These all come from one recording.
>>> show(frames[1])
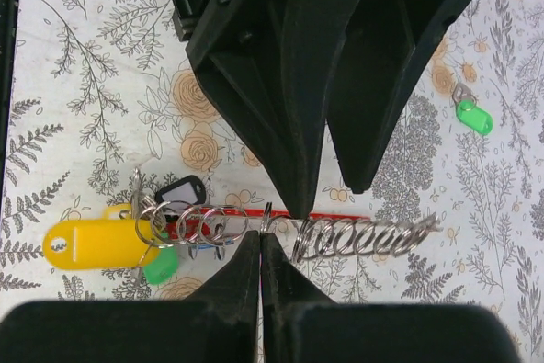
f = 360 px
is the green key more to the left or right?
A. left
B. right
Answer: B
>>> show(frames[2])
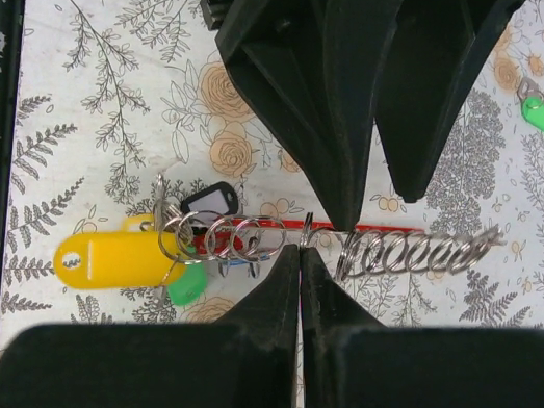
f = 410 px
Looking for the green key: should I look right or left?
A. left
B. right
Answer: B
